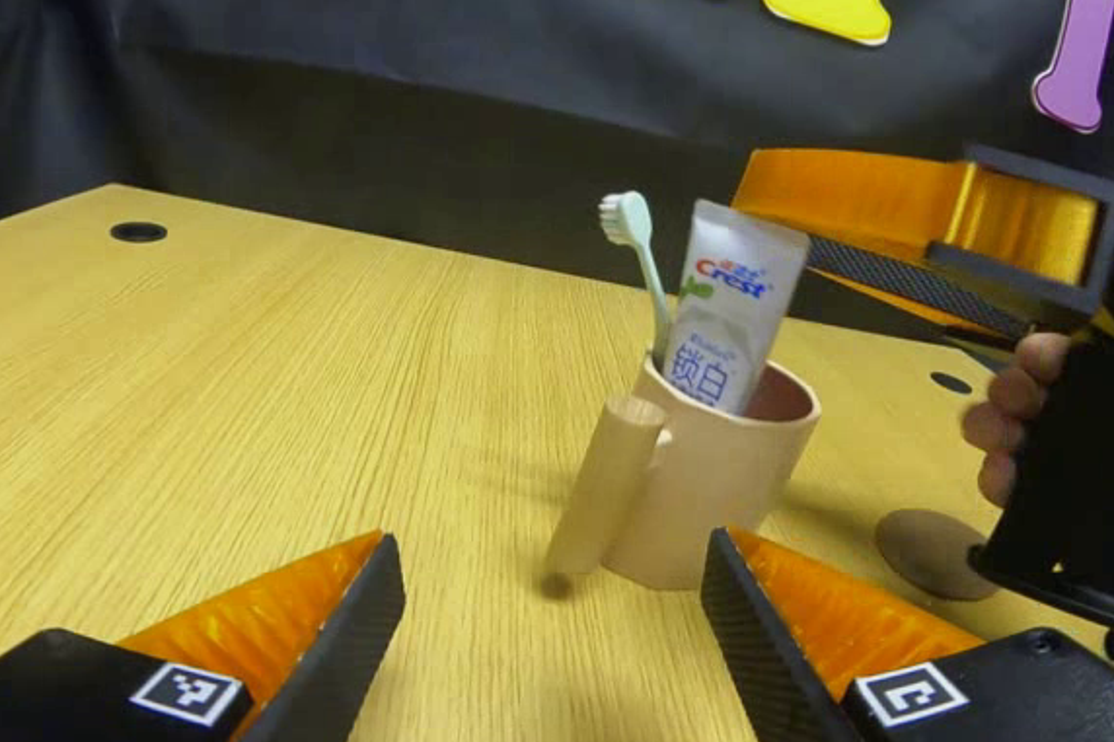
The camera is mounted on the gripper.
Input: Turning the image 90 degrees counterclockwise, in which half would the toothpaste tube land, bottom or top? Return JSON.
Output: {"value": "top"}
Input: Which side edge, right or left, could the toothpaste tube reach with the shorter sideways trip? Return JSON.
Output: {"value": "right"}
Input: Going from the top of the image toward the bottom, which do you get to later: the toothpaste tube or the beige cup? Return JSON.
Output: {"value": "the beige cup"}
